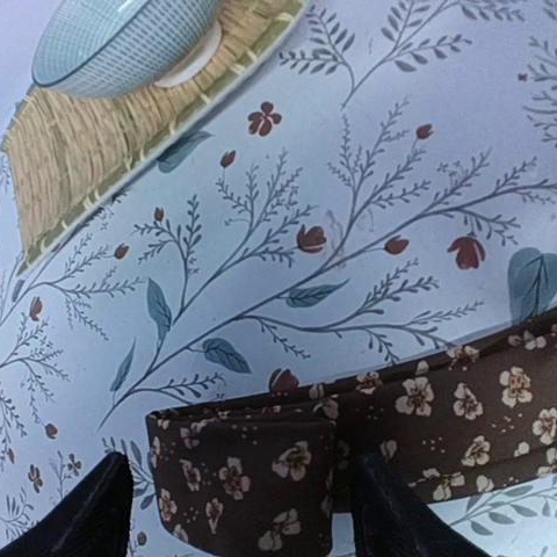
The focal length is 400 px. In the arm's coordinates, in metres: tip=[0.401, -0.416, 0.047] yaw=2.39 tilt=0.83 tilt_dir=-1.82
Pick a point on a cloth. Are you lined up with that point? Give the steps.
Cloth: pixel (252, 470)
Spot straight below the gripper: (241, 473)
Offset right in the image ~ 0.005 m
Offset up in the image ~ 0.002 m
Image right, in the arm's axes = (cos(yaw), sin(yaw)) = (cos(2.39), sin(2.39)) = (-0.731, 0.683)
Image up, in the arm's axes = (-sin(yaw), cos(yaw)) = (-0.683, -0.731)
Move = offset right * image right + offset up * image up = 0.005 * (-0.731, 0.683) + 0.002 * (-0.683, -0.731) = (-0.005, 0.002) m
Target = tip + move = (0.401, -0.416) + (-0.005, 0.002) = (0.396, -0.414) m
Distance to move = sqrt((-0.005)**2 + 0.002**2) = 0.005 m
Lined up (within 0.02 m)? 0.005 < 0.02, so yes
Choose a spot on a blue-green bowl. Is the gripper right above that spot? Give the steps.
Blue-green bowl: pixel (125, 57)
Spot straight below the gripper: (241, 473)
Offset right in the image ~ -0.037 m
Offset up in the image ~ 0.136 m
Image right, in the arm's axes = (cos(yaw), sin(yaw)) = (cos(2.39), sin(2.39)) = (-0.731, 0.683)
Image up, in the arm's axes = (-sin(yaw), cos(yaw)) = (-0.683, -0.731)
Move = offset right * image right + offset up * image up = -0.037 * (-0.731, 0.683) + 0.136 * (-0.683, -0.731) = (-0.066, -0.125) m
Target = tip + move = (0.401, -0.416) + (-0.066, -0.125) = (0.335, -0.541) m
Distance to move = sqrt((-0.066)**2 + (-0.125)**2) = 0.141 m
Lined up (within 0.02 m)? 0.141 >= 0.02, so no
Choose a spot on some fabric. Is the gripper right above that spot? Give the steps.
Fabric: pixel (20, 406)
Spot straight below the gripper: (241, 473)
Offset right in the image ~ -0.183 m
Offset up in the image ~ 0.000 m
Image right, in the arm's axes = (cos(yaw), sin(yaw)) = (cos(2.39), sin(2.39)) = (-0.731, 0.683)
Image up, in the arm's axes = (-sin(yaw), cos(yaw)) = (-0.683, -0.731)
Move = offset right * image right + offset up * image up = -0.183 * (-0.731, 0.683) + 0.000 * (-0.683, -0.731) = (0.134, -0.125) m
Target = tip + move = (0.401, -0.416) + (0.134, -0.125) = (0.535, -0.541) m
Distance to move = sqrt(0.134**2 + (-0.125)**2) = 0.183 m
Lined up (within 0.02 m)? 0.183 >= 0.02, so no
